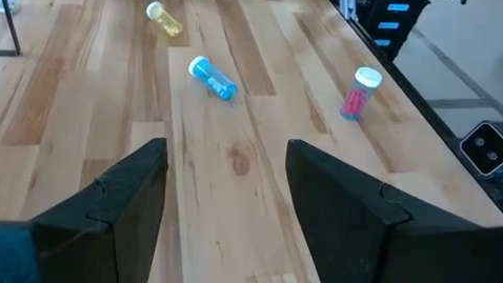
<question>to line up with the yellow bottle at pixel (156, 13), should the gripper go left or right?</question>
<answer>Left.</answer>
<question>Tell me whether the cap at pixel (369, 77) needs to go down or up in the image to reach the yellow bottle.</question>
<answer>Up.</answer>
<question>In this wrist photo, which way must the cap at pixel (369, 77) be shifted sideways to sit at the horizontal centre?</question>
<answer>Left.</answer>
